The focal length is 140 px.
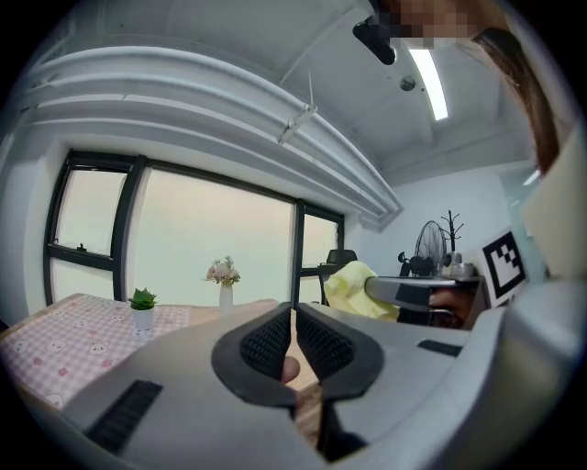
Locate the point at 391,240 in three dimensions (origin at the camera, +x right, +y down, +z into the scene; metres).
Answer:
(1.925, 0.101, 2.367)

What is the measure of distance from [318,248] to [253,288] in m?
1.002

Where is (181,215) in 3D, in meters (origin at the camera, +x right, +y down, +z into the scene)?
(-0.976, -0.172, 1.019)

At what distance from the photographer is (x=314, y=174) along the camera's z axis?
4.889ft

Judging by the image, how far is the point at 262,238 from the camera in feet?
4.773

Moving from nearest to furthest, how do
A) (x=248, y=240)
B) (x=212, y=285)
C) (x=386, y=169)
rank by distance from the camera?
(x=212, y=285), (x=248, y=240), (x=386, y=169)

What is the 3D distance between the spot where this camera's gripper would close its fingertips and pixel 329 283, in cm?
5.6

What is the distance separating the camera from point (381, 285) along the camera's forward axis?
5.56 inches

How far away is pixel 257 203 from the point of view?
145.2cm

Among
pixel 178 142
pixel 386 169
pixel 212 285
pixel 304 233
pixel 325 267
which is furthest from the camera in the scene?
pixel 386 169

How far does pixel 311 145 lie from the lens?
1.054m

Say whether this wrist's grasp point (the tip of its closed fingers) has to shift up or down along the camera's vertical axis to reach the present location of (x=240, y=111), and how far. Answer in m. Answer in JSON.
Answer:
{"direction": "up", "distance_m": 0.885}

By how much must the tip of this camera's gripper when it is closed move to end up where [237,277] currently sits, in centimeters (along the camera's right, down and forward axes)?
(-29.6, 17.0, 56.6)

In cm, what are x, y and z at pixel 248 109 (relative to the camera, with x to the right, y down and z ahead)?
(-29.7, -84.1, 71.7)

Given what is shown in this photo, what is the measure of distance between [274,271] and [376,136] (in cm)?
298.5

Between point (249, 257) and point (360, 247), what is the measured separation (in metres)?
1.662

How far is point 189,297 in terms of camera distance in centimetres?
99.7

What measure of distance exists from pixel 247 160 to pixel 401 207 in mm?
2679

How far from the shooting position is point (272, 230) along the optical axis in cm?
153.5

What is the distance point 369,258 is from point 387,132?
2.385 metres

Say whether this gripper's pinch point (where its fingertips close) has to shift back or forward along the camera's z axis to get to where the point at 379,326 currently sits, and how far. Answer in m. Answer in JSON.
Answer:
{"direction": "back", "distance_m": 0.052}

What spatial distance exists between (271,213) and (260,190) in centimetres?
28.7

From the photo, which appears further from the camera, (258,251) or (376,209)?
(376,209)

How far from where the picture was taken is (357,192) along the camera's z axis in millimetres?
1840

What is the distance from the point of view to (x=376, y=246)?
8.060 ft

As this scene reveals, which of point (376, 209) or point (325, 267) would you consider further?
point (376, 209)

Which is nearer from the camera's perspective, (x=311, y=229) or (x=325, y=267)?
(x=325, y=267)
